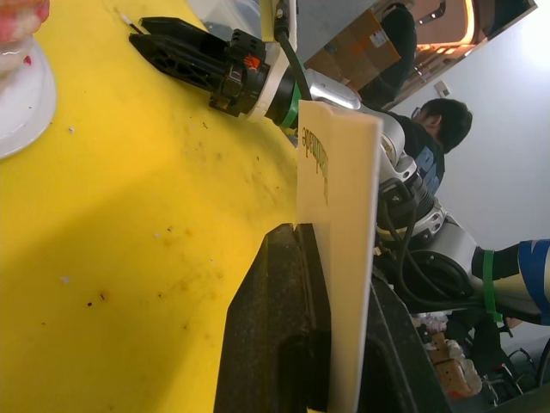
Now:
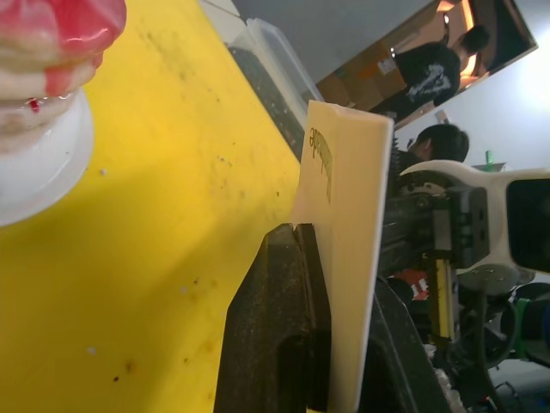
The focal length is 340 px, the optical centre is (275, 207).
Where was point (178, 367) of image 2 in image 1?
[149, 297]
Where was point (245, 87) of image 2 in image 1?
hidden
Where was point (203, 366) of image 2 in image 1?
[175, 298]
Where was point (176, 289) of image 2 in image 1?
[147, 232]
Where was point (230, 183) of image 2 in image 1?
[205, 145]
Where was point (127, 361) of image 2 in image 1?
[97, 288]
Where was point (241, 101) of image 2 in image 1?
hidden
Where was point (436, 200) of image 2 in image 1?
moved
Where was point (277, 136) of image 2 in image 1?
hidden
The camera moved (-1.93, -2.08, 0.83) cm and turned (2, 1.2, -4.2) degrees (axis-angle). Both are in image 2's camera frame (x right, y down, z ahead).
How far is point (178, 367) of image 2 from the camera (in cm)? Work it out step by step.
Same point in image 1: (149, 297)
Lens distortion: small
With the camera's turn undone = (149, 297) rotated by (-2, -1.2, 4.2) degrees = (133, 301)
Disparity in y = 301 - 367 = -66 px
Pixels from centre = 301 - 207 = 94 px
Depth = (focal length * move down - pixels from centre * move ahead) / disparity = (340 * (-2.08) - 94 * 0.83) / (-66) = (-707.2 - 78.02) / (-66) = -785.22 / (-66) = 11.9 cm
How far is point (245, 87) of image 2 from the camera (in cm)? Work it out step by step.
Same point in image 1: hidden, so can't triangulate
Depth ≈ 31.9 cm
